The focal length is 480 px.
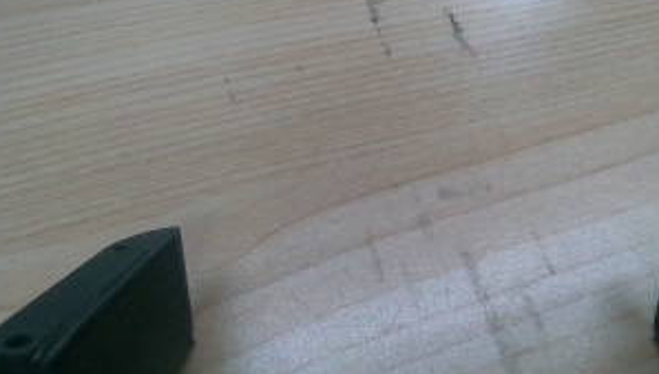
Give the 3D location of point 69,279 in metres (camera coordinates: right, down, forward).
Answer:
(-0.037, 0.013, 0.072)

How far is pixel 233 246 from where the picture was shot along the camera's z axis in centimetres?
10.8

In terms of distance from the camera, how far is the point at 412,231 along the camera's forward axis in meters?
0.106

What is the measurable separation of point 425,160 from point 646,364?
2.49 inches

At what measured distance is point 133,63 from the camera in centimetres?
13.7

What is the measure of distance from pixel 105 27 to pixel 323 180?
0.082 metres

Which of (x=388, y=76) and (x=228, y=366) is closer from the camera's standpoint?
(x=228, y=366)

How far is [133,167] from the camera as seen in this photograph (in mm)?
120

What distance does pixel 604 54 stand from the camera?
12.6 centimetres

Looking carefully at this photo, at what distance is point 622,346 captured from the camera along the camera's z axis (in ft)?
0.293

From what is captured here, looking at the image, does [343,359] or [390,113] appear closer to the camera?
[343,359]

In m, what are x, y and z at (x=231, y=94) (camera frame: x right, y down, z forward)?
(-0.025, -0.024, 0.129)

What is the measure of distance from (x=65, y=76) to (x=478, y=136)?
0.362ft

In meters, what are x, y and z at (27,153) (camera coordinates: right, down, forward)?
(-0.074, -0.008, 0.125)

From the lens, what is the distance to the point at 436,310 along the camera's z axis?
0.097 meters

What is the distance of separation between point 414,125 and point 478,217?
29 mm

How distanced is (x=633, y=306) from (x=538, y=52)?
0.071 metres

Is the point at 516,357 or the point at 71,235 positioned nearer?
the point at 516,357

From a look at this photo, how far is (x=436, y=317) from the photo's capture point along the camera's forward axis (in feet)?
0.315

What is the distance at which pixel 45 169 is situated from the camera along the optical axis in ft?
0.402

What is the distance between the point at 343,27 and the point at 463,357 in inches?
3.68
